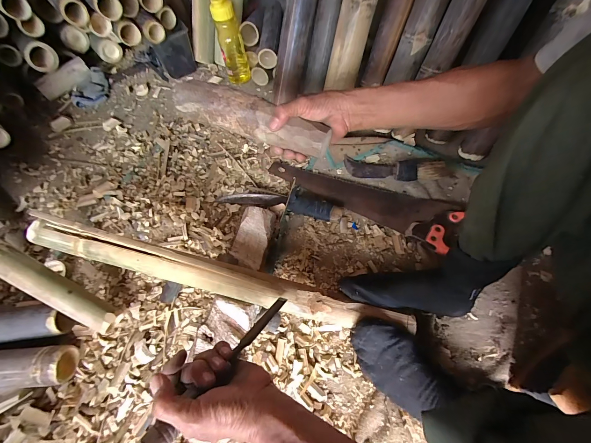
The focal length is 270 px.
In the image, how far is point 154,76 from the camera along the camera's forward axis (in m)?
0.836

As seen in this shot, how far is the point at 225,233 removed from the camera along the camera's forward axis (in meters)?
0.602

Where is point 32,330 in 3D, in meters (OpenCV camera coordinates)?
(-0.445, 0.185, 0.451)

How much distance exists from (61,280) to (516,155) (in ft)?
2.216

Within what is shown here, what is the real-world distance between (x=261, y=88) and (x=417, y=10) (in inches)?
17.48

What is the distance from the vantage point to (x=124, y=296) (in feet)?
1.741

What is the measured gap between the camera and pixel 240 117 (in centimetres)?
40.9

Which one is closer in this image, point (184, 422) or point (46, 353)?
point (184, 422)

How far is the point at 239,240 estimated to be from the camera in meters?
0.534

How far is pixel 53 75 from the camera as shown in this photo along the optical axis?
0.758m

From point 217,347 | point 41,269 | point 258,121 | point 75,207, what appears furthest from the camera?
point 75,207

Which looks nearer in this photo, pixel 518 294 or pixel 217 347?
pixel 217 347

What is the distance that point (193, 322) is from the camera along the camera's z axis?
506mm

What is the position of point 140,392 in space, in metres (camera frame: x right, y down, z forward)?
(-0.258, 0.286, 0.446)

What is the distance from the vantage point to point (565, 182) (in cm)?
23.2

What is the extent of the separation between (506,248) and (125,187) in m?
0.754

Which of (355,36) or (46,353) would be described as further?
(355,36)

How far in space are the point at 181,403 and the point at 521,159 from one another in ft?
1.326

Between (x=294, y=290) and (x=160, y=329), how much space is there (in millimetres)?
263

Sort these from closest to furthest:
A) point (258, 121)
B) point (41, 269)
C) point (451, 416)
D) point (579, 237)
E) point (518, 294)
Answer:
point (451, 416) → point (579, 237) → point (258, 121) → point (41, 269) → point (518, 294)

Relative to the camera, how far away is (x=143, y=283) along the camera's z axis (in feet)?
1.772

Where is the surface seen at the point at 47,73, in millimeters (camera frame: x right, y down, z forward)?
(-696, -416, 749)

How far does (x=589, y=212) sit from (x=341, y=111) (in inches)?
11.60
